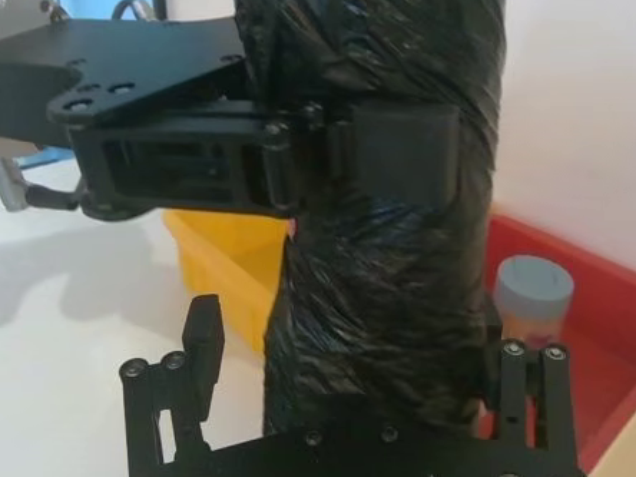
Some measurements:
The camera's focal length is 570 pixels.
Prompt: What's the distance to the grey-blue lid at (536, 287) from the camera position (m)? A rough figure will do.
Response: Roughly 0.37 meters

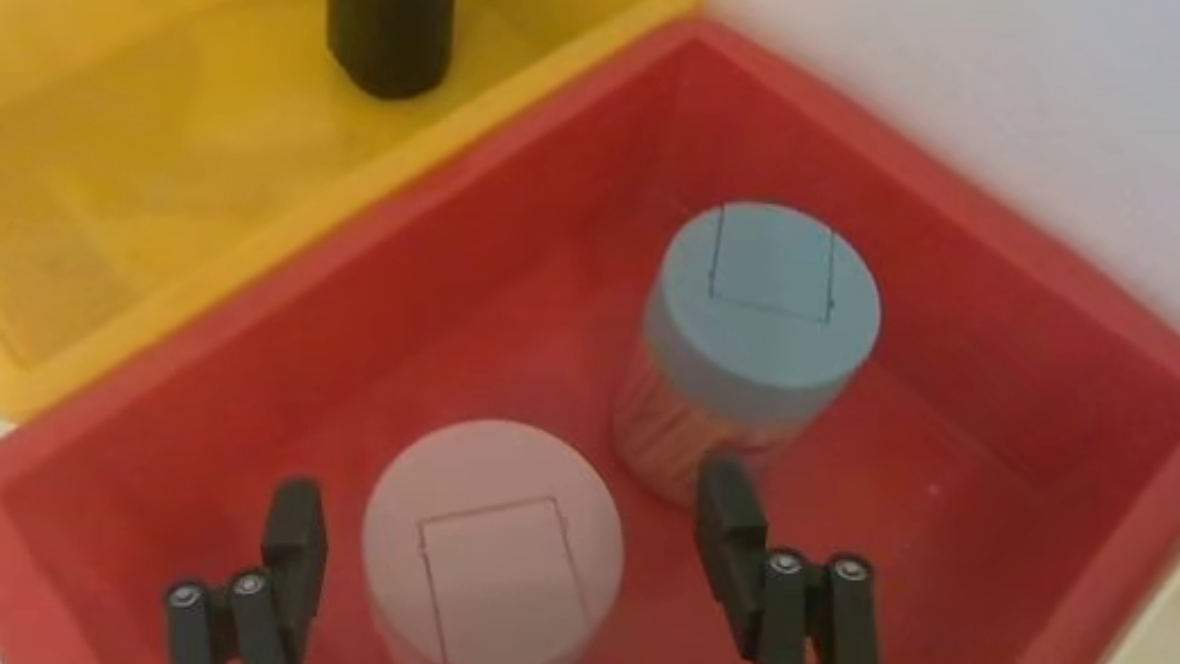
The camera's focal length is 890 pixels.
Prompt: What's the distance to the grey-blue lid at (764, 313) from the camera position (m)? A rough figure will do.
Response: Roughly 0.19 meters

